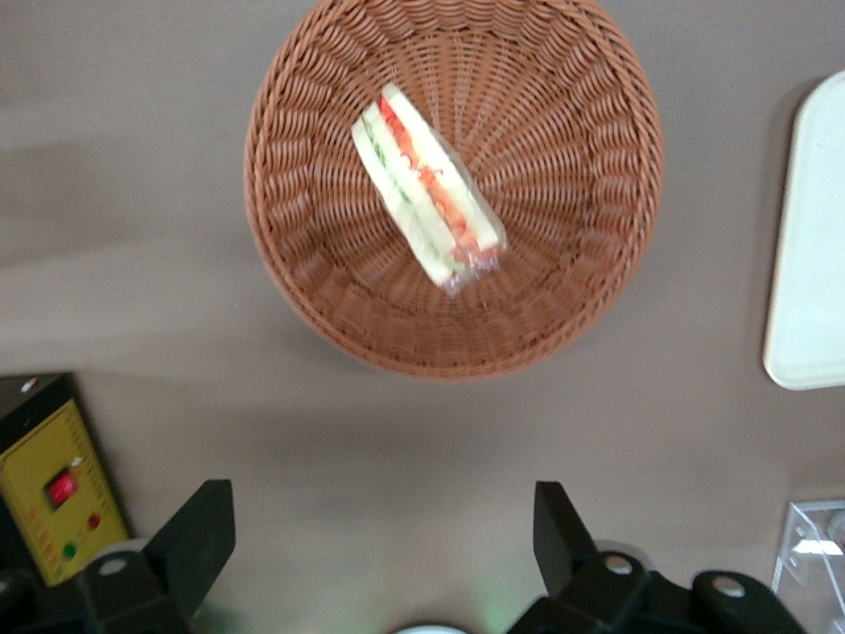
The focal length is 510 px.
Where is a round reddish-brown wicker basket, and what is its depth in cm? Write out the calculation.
Position in the image: (304, 304)
Opposite edges: (244, 190), (659, 190)
Apparent size = 659 − 244 = 415 px
Actual size ≈ 28.9 cm
Distance from the camera = focal length × actual size / apparent size = 510 × 28.9 / 415 = 35.5 cm
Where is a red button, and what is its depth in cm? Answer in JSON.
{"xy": [53, 490], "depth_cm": 43.6}
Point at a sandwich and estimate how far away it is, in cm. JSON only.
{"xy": [425, 185], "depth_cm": 32.0}
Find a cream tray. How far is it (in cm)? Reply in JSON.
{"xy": [808, 238], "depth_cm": 42.4}
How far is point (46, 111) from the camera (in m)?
0.392
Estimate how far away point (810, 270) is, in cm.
43.5
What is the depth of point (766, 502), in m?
0.532
